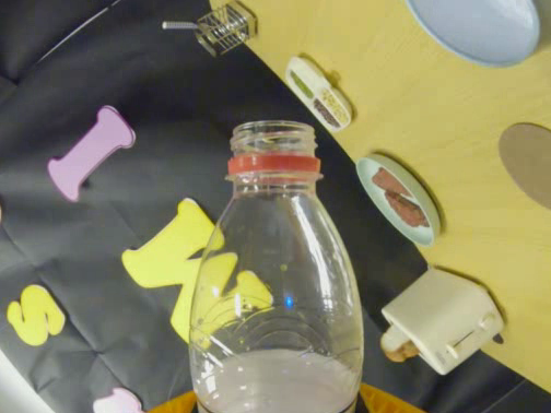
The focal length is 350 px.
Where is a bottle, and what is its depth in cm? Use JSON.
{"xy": [274, 308], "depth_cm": 10.2}
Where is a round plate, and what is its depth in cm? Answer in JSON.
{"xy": [420, 234], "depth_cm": 59.7}
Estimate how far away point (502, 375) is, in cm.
78.3
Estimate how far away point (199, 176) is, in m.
0.824
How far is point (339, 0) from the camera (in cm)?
29.2
